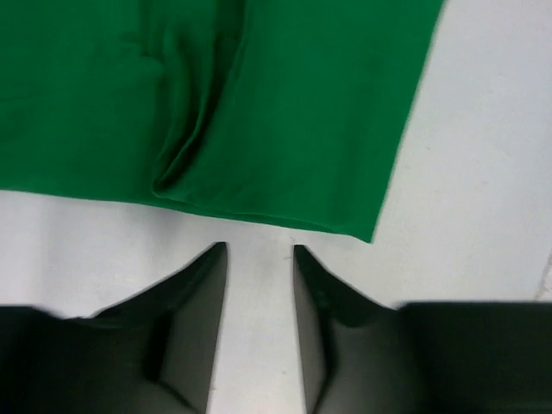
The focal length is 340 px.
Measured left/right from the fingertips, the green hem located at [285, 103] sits 0.014 meters to the right.
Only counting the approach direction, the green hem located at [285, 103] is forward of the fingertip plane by 0.127 meters.
